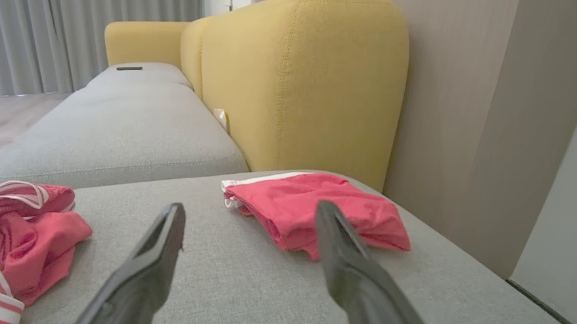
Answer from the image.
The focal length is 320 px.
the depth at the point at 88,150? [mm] approximately 638 millimetres
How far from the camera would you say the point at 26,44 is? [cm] approximately 293.9 centimetres
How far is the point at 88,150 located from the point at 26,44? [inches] approximately 132.5 inches
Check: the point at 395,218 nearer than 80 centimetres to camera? yes
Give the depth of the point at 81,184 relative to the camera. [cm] approximately 58.9 centimetres
